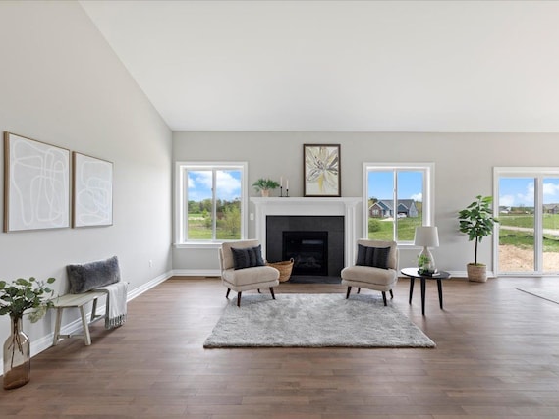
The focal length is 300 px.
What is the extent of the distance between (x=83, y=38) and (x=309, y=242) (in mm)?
4516

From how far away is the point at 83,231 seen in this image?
3528 millimetres

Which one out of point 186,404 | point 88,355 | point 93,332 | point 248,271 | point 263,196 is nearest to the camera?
point 186,404

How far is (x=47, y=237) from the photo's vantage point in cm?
300

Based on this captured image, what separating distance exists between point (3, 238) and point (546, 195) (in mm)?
8218

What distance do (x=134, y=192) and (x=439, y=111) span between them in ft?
17.1

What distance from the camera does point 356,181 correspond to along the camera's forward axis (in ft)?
19.2

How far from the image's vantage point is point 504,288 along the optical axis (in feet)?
16.1

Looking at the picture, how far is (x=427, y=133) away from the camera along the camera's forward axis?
5.81 m

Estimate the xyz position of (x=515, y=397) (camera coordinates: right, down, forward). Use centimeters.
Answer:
(167, 134, 209)

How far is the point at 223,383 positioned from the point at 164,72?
4169 millimetres

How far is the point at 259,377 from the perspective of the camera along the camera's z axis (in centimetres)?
239

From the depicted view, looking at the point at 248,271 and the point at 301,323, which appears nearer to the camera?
the point at 301,323

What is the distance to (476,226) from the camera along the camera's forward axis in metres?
5.34

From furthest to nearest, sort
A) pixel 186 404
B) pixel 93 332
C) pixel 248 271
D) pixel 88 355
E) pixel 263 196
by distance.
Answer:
pixel 263 196 > pixel 248 271 > pixel 93 332 > pixel 88 355 > pixel 186 404

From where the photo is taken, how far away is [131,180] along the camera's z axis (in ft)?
14.9

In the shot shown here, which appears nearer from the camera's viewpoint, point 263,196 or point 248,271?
point 248,271

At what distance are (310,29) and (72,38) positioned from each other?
2.68 m

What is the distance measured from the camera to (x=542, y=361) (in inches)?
101

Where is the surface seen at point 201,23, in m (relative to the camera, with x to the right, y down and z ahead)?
(-0.93, -2.25, 3.68)

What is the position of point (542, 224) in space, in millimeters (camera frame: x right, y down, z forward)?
(5198, 290, 5789)

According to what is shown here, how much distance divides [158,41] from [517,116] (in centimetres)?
594

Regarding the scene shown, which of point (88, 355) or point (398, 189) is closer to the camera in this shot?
point (88, 355)
